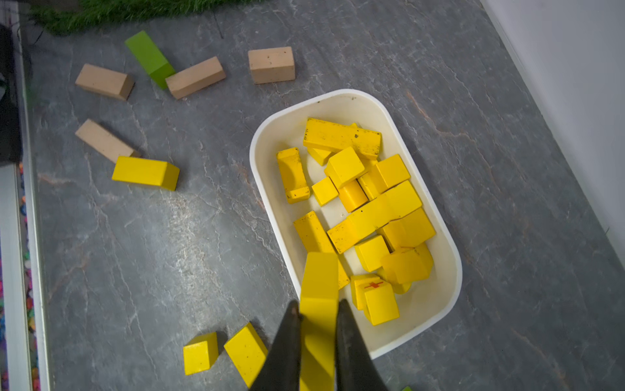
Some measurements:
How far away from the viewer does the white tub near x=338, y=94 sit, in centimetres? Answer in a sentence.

The range from the camera to the white tub near x=338, y=94 is 24.9 centimeters.

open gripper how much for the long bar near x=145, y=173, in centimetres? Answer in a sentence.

From the image, the width of the long bar near x=145, y=173 is estimated at 2.9 centimeters.

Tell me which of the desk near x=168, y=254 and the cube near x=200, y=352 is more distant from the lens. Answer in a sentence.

Comparing the cube near x=200, y=352 and the desk near x=168, y=254, the more distant object is the desk.

